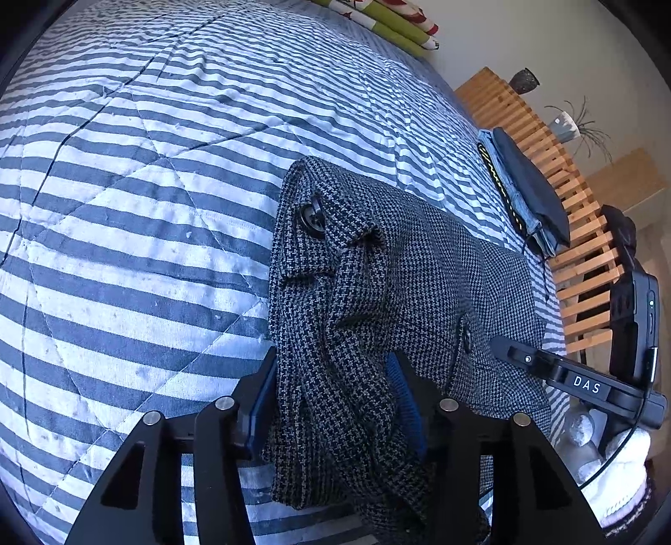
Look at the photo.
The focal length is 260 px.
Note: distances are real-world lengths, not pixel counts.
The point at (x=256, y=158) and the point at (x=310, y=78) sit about 188 millimeters from each other.
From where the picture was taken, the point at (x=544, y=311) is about 433 millimeters away.
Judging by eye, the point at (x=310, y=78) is 241 millimeters from the camera.
